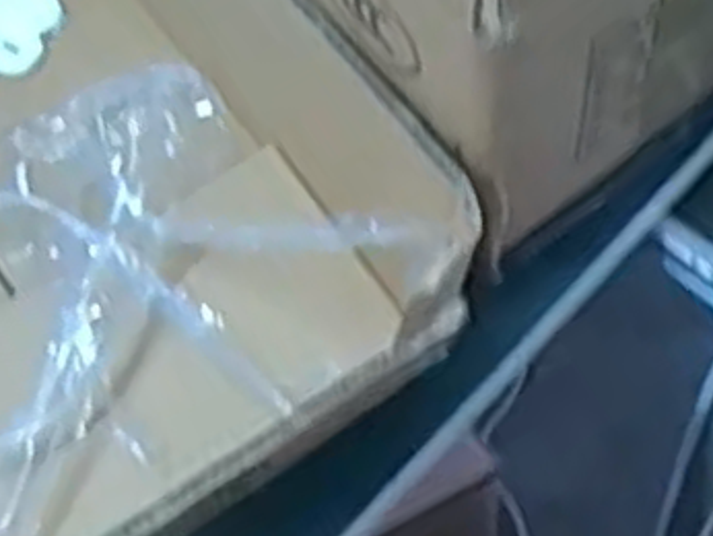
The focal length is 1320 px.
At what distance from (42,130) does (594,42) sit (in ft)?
0.74

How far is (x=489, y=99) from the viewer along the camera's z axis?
36.1 centimetres

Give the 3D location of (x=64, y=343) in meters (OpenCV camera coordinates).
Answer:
(-0.091, 0.023, 0.433)

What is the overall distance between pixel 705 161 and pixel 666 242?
35mm

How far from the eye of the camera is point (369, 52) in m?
0.40

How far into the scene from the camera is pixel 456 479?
0.98 meters

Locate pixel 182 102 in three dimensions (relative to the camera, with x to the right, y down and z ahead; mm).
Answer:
(-63, -61, 490)

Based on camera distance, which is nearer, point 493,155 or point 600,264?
point 493,155

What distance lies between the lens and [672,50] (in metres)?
0.41

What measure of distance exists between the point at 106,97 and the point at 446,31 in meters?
0.18

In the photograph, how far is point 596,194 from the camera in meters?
0.47

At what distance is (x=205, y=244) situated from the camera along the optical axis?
448 mm

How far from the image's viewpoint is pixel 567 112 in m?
0.39

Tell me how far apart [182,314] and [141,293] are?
1.5 cm

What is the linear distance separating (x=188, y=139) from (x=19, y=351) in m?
0.10

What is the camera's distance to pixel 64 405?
16.93 inches

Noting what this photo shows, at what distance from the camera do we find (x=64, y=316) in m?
0.44

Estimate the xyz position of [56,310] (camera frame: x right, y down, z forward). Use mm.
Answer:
(-96, 13, 443)

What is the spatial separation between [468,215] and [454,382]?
8.0cm
